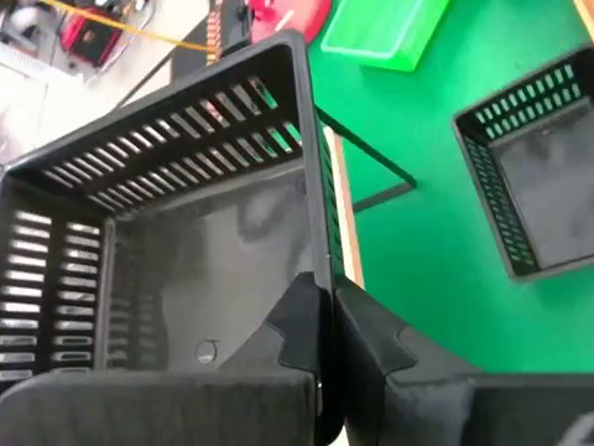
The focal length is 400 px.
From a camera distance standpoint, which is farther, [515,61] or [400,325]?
[515,61]

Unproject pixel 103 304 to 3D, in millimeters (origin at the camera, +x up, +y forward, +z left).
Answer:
(-43, 206, 102)

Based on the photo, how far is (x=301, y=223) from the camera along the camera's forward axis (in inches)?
6.78

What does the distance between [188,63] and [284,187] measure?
2814mm

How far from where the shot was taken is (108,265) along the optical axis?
0.699ft

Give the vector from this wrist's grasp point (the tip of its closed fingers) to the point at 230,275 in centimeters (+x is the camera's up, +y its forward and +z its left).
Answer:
(-0.4, 7.4, 3.8)

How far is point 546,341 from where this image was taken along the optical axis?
0.32 meters

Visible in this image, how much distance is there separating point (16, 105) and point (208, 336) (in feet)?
17.84

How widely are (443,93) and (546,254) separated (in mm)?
201

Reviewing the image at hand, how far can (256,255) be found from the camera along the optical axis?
0.590 ft

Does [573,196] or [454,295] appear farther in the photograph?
[454,295]

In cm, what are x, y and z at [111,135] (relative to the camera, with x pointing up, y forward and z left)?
(3.7, 16.8, 7.9)

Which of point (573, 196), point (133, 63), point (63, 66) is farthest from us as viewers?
point (63, 66)

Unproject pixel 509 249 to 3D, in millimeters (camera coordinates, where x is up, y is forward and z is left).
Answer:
(-21, 315, -165)

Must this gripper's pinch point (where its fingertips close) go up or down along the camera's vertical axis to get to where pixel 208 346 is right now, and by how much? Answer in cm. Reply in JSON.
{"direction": "down", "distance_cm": 3.6}

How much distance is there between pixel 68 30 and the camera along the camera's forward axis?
3543 mm

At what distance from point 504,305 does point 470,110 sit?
0.566 feet

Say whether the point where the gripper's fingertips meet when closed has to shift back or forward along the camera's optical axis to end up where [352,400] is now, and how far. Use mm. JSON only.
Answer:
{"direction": "back", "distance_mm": 30}

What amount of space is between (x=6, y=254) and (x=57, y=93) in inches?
199.57

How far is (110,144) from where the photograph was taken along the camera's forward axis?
0.17 m

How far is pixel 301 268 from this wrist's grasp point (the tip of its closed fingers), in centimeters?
5.9

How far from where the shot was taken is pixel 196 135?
6.69 inches

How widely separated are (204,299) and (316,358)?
0.13 meters

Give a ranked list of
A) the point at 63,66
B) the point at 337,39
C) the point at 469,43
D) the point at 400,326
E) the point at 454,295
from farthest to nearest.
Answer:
the point at 63,66 > the point at 337,39 > the point at 469,43 > the point at 454,295 > the point at 400,326

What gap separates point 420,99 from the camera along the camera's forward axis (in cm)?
45.5

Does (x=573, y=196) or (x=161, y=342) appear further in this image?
(x=573, y=196)

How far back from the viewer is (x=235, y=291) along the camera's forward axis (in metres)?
0.18
